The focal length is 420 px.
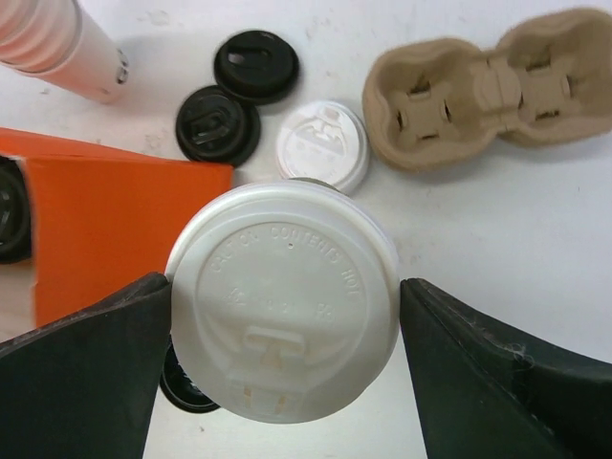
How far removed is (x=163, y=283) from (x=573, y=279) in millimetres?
411

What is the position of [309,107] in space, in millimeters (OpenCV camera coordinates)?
(3, -112, 383)

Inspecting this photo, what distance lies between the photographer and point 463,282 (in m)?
0.415

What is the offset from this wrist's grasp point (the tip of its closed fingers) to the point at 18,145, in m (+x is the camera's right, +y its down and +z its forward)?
(-0.122, -0.056, 0.032)

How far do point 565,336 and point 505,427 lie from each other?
0.402 metres

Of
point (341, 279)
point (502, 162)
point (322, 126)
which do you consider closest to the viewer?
point (341, 279)

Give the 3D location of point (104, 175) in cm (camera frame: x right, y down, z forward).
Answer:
(-10.7, -2.9, 21.6)

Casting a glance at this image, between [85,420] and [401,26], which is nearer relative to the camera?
[85,420]

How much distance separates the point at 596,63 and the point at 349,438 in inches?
16.13

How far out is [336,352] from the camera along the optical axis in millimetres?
131

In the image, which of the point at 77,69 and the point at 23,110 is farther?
the point at 23,110

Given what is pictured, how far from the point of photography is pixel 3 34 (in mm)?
296

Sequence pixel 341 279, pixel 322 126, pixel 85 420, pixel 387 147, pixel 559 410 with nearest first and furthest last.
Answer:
pixel 559 410
pixel 85 420
pixel 341 279
pixel 387 147
pixel 322 126

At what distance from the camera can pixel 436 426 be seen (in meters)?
0.104

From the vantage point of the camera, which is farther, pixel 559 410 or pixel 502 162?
pixel 502 162

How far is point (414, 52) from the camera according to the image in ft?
1.162

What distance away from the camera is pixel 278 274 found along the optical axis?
127mm

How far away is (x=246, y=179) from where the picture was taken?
1.455 ft

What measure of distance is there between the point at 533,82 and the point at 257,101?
257 mm

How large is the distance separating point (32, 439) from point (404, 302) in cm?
10.0

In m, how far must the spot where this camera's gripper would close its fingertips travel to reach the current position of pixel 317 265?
0.027

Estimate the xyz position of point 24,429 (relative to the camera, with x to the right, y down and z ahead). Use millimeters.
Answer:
(-43, 31, 62)

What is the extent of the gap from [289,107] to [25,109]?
316mm

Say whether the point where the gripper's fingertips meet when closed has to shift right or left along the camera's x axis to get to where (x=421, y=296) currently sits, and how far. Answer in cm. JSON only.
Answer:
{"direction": "right", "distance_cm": 4.0}

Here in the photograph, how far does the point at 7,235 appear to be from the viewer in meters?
0.316

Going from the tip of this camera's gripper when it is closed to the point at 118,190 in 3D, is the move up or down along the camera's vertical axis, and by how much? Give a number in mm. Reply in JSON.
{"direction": "up", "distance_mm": 40}

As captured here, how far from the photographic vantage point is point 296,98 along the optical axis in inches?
17.32
